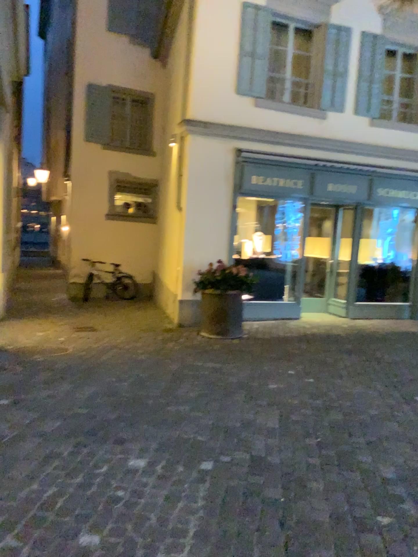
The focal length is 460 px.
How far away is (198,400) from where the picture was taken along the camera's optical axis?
12.3 ft

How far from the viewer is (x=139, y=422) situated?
3.20 meters

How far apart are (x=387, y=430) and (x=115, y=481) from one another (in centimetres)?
200

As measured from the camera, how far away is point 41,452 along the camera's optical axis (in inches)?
104

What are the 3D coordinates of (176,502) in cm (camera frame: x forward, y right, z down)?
(221, -15, 111)

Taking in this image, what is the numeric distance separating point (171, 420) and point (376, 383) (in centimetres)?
227

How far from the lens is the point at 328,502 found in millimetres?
2301

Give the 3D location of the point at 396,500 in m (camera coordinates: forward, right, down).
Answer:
(2.36, 0.96, 1.17)

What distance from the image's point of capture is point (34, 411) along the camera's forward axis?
10.7 feet

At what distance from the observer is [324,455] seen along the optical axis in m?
2.85

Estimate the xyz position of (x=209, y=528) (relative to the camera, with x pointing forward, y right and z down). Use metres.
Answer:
(2.02, 0.00, 1.13)

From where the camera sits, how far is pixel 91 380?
4043mm

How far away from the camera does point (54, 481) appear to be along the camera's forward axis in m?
2.34

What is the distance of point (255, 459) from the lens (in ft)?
8.98
